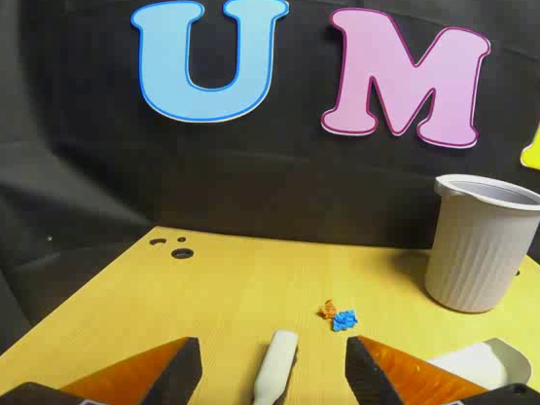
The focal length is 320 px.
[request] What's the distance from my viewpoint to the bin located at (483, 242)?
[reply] 40.5 cm.
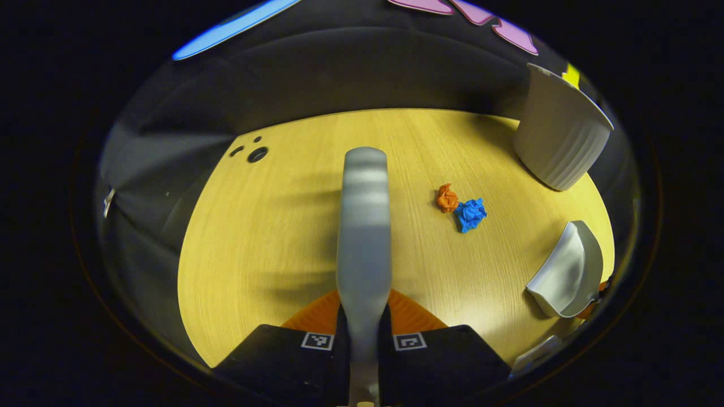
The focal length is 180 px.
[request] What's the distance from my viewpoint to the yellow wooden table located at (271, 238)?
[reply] 22.0 cm.
